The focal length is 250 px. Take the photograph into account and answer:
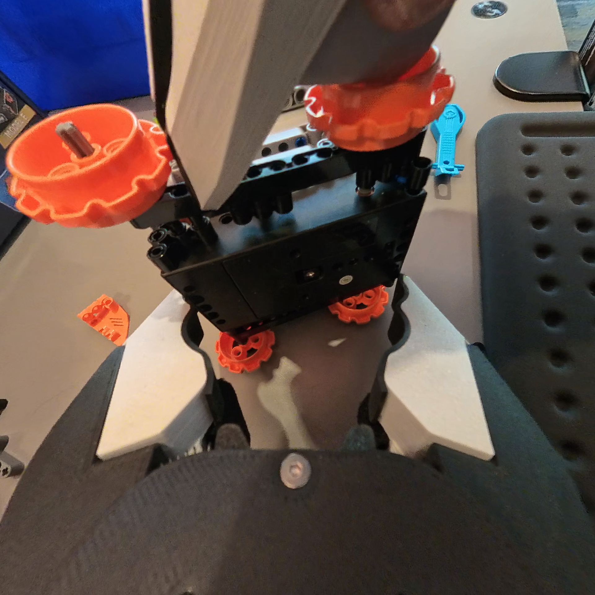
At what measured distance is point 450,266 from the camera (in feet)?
0.578

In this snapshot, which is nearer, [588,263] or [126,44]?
[588,263]

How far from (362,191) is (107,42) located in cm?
35.1

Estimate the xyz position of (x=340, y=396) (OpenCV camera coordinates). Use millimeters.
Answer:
(27, 62, 156)

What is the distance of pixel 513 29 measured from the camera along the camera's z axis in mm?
256

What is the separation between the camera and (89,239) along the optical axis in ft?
0.764

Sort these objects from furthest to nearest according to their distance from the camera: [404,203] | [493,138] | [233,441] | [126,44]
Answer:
[126,44] → [493,138] → [404,203] → [233,441]

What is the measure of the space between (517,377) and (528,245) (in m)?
0.081

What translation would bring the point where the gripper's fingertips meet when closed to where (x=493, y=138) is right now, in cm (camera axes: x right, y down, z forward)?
(15.0, -10.6, 4.0)

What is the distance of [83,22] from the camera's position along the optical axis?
9.39 inches

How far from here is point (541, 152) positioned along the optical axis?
176mm

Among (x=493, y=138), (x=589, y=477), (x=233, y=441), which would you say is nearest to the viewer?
(x=233, y=441)

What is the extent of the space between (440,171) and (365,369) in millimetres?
162

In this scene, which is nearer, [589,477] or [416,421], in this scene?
[416,421]

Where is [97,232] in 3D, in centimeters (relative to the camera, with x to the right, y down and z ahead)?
(-18.9, -6.1, 23.5)

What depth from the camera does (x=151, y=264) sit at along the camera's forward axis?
213 millimetres

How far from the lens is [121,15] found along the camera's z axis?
0.234 meters

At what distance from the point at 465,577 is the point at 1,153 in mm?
387

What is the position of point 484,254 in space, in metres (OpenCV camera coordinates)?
(0.128, -0.029, 0.170)

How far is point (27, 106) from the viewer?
0.235m

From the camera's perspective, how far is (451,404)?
6.5 centimetres

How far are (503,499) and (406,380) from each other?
29 millimetres

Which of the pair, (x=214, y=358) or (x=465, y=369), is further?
(x=214, y=358)

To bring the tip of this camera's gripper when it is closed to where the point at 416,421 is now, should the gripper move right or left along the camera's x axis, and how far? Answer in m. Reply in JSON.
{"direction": "right", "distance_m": 0.029}

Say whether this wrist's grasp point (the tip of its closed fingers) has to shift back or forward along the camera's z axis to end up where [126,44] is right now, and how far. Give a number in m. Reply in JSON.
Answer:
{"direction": "forward", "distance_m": 0.104}

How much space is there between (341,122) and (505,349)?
151 mm

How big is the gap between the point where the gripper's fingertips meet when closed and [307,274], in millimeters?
46
